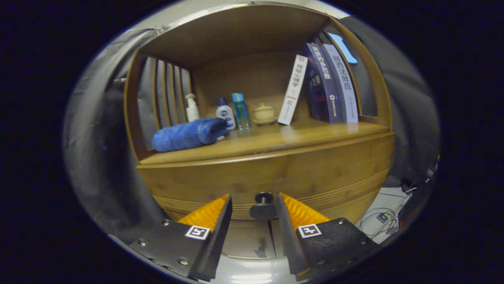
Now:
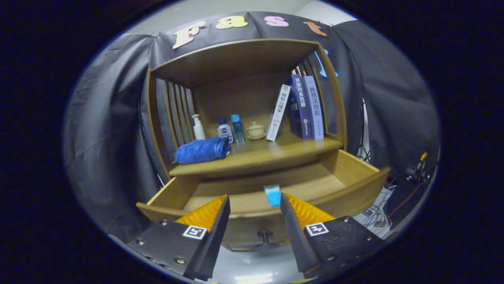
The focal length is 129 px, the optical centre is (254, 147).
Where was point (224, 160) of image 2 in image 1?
[212, 146]
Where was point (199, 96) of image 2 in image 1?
[198, 78]
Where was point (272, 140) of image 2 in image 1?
[286, 124]
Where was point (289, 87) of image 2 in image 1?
[305, 58]
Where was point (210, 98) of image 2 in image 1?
[211, 78]
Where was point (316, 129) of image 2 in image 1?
[348, 109]
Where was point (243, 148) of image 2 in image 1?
[246, 134]
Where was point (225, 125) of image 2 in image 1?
[226, 107]
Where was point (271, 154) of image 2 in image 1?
[282, 138]
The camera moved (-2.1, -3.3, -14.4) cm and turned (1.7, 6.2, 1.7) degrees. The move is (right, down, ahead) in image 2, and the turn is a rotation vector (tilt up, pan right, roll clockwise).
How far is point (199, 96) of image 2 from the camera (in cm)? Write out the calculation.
Same point in image 1: (198, 78)
Lens distortion: too large to triangulate
Depth ≈ 58.1 cm
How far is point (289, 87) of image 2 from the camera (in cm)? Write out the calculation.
Same point in image 1: (305, 58)
Lens distortion: too large to triangulate
Depth ≈ 43.4 cm
